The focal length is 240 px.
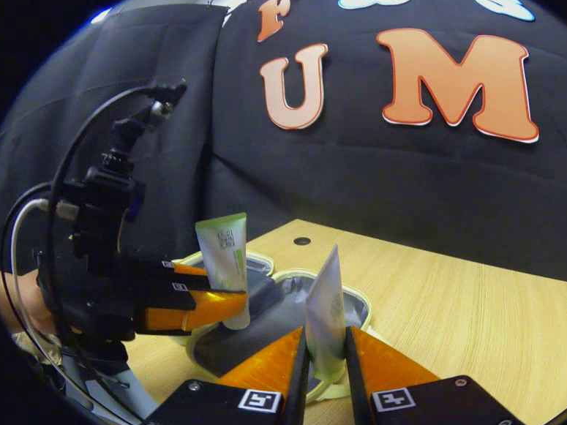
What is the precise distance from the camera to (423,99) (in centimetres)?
38.3

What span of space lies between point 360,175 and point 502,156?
1.200ft

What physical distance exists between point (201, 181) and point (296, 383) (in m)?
1.02

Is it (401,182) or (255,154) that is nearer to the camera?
(401,182)

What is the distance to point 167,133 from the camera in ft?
2.60

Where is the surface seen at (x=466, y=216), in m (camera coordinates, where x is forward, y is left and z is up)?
(0.426, -0.422, -0.004)

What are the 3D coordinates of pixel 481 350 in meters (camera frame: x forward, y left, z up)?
(0.222, -0.328, -0.267)

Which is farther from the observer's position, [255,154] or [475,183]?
[255,154]

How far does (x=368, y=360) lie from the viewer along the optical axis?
0.08m

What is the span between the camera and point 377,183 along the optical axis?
0.56 metres

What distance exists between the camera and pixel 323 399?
0.21 metres

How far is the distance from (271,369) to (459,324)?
1.394 ft

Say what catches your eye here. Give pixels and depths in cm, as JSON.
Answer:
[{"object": "suitcase", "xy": [283, 302], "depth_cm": 43.5}]

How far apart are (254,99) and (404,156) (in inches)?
22.64

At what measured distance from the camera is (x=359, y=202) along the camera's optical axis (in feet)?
2.06

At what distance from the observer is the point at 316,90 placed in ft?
1.86

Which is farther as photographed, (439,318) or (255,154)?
(255,154)

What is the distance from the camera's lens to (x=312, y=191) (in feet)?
2.40
